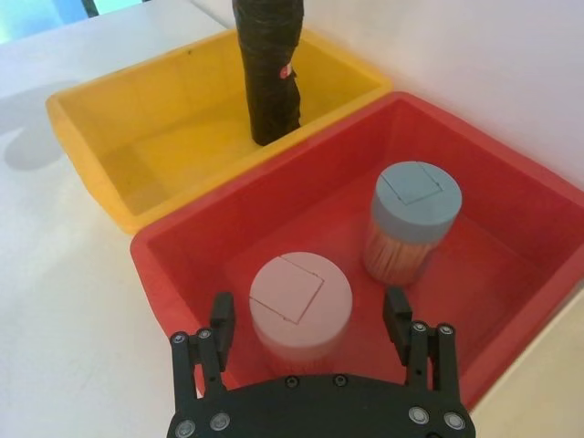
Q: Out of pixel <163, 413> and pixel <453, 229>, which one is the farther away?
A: pixel <453, 229>
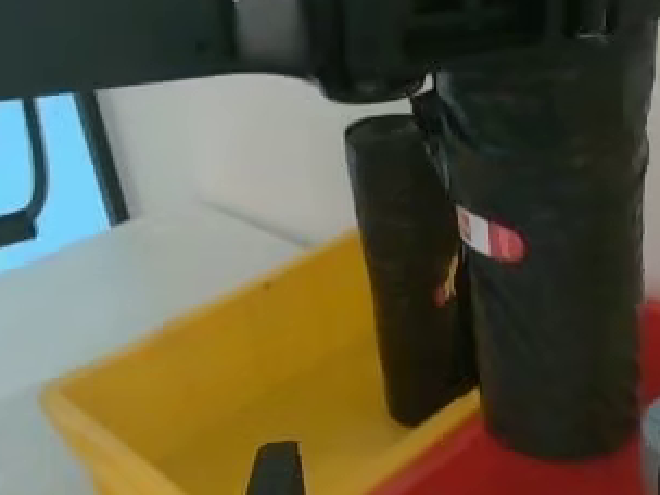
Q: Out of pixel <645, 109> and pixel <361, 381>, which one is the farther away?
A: pixel <361, 381>
